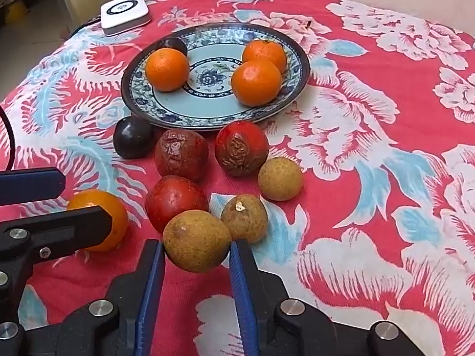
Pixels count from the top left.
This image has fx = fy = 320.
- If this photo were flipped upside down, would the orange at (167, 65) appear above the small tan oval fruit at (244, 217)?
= no
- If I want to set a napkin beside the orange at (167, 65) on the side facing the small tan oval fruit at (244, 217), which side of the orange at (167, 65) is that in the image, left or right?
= right
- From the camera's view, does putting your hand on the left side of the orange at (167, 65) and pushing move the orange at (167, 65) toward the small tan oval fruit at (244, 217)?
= yes
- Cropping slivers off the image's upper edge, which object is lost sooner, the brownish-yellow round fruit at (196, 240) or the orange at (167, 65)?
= the orange
